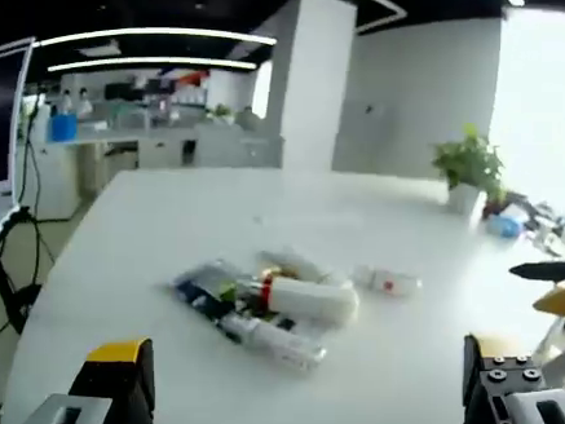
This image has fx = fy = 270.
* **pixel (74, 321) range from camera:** 0.26 m
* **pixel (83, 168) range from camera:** 2.36 m
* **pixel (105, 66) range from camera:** 4.39 m
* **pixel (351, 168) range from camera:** 3.57 m
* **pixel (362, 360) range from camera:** 0.28 m
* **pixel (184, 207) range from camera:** 0.68 m
